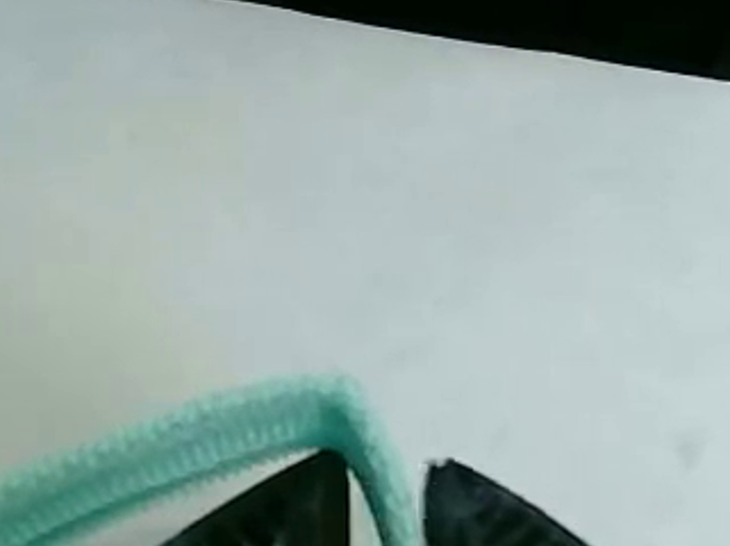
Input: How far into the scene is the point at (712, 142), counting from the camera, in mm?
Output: 306 mm
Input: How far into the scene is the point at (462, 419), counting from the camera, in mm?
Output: 288 mm
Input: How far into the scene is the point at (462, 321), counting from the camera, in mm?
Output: 297 mm
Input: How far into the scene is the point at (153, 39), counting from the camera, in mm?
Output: 332 mm
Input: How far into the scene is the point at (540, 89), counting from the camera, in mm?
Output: 315 mm
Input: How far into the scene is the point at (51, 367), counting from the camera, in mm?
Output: 301 mm
